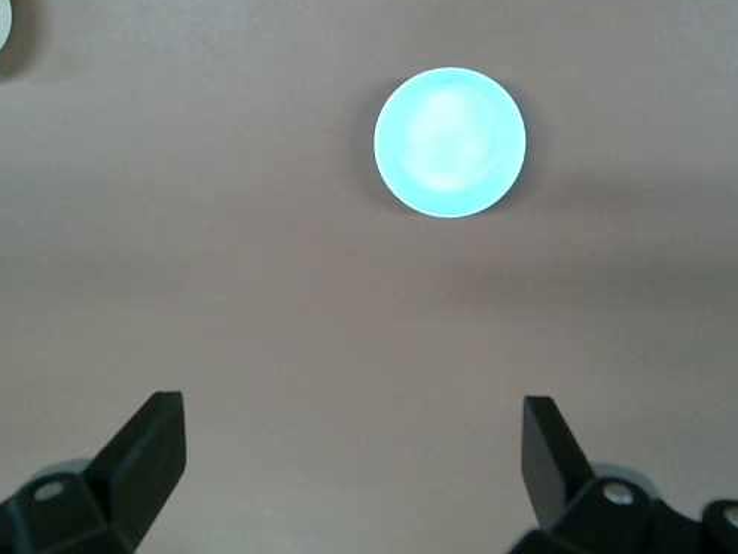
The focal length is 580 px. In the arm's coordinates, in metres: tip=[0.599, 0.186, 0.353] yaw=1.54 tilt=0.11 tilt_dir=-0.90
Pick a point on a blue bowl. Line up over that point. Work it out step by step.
Blue bowl: pixel (451, 142)
Going straight down, the gripper lands at: (411, 199)
Error right in the image ≈ 0.034 m
Error up in the image ≈ 0.045 m
Image right, in the arm's axes = (cos(yaw), sin(yaw)) = (cos(1.54), sin(1.54)) = (0.031, 1.000)
Image up, in the arm's axes = (-sin(yaw), cos(yaw)) = (-1.000, 0.031)
Move = error right * image right + error up * image up = 0.034 * (0.031, 1.000) + 0.045 * (-1.000, 0.031) = (-0.044, 0.035) m
Goal = tip + move = (0.599, 0.186) + (-0.044, 0.035) = (0.555, 0.221) m
Length of the move = sqrt((-0.044)^2 + 0.035^2) = 0.056 m
Lined up before moving (within 0.02 m)? 0.056 >= 0.02, so no
